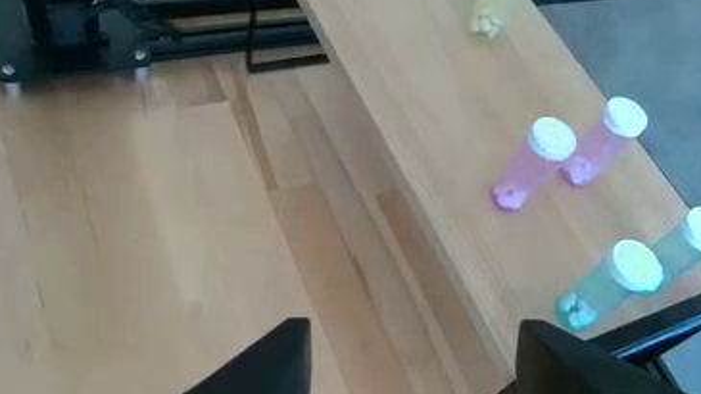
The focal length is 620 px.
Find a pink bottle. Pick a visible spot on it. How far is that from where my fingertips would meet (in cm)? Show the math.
Where the fingertips would meet: at (413, 353), depth ≈ 10.9 cm
Pink bottle: at (548, 148), depth ≈ 34.8 cm
Forward = object depth - fingertip depth = 34.8 - 10.9 = 23.9 cm
Right of the fingertips ≈ 9.9 cm
Down from the fingertips ≈ -7.4 cm
Total distance = √(forward² + right² + down²) = √(23.9² + 9.9² + (-7.4)²) = 26.9 cm
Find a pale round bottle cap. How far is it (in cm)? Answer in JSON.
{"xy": [636, 273], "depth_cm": 31.6}
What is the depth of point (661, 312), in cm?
34.2
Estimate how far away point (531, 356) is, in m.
0.099
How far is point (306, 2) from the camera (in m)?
0.457
